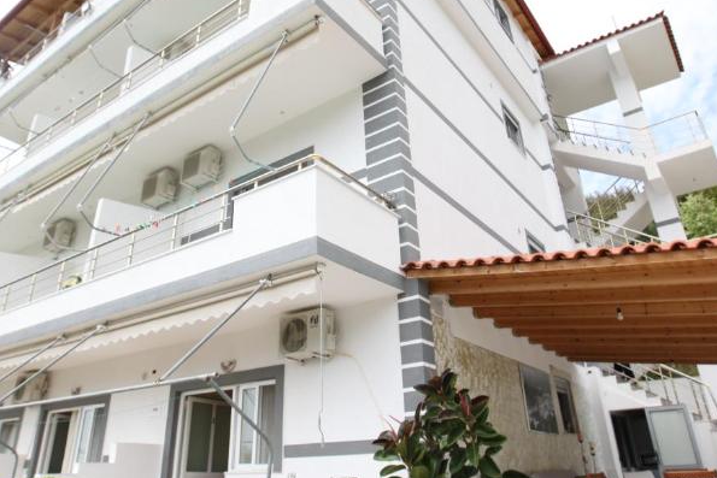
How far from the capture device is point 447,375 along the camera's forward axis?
6222 millimetres

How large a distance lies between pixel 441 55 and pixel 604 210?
10.9 metres

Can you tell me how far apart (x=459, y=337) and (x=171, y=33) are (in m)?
10.1

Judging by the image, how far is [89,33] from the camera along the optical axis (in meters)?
12.8

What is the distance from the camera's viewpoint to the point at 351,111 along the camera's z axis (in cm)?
895

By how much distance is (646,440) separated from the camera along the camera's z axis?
1312 centimetres

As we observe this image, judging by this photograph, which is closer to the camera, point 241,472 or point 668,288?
point 668,288

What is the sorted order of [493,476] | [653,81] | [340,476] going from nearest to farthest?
[493,476] < [340,476] < [653,81]

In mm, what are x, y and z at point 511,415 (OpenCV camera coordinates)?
(2546, 2916, 9235)

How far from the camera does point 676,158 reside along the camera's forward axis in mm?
14385

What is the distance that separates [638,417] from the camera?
1345cm

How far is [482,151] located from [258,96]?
5181 millimetres

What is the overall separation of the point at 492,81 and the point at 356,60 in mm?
6611

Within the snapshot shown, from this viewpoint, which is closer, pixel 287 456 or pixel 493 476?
pixel 493 476

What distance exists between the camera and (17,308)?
9992mm

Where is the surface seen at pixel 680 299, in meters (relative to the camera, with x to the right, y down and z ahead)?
(4.17, 0.75, 7.09)

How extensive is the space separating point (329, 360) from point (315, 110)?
14.8 ft

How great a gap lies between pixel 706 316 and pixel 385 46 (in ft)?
21.0

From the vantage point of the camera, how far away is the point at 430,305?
25.0 feet

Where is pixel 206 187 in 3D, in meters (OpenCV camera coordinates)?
(-3.13, -1.10, 10.73)

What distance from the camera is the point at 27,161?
12370 mm

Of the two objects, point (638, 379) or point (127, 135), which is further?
point (638, 379)

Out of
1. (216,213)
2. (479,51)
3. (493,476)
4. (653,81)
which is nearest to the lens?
(493,476)
